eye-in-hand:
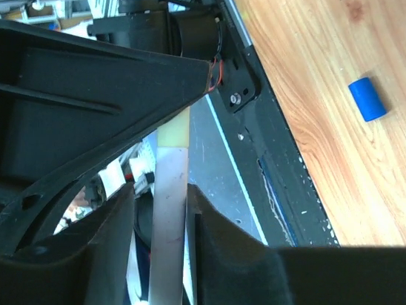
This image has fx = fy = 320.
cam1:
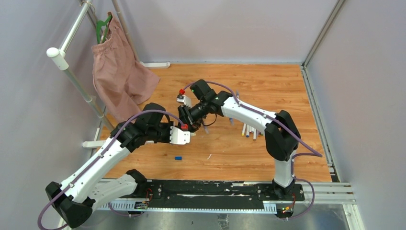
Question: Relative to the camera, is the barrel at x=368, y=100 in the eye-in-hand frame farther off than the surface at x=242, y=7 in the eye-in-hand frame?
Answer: No.

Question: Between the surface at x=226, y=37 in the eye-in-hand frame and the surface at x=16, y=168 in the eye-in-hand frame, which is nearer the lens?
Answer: Depth-wise, of the surface at x=16, y=168 in the eye-in-hand frame and the surface at x=226, y=37 in the eye-in-hand frame, the nearer is the surface at x=16, y=168 in the eye-in-hand frame.

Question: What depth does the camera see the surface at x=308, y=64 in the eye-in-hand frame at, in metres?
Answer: From the look of it, the surface at x=308, y=64 in the eye-in-hand frame is 0.296 m from the camera.

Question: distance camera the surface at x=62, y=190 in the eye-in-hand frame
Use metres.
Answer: The camera is separated from the surface at x=62, y=190 in the eye-in-hand frame by 0.132 m.

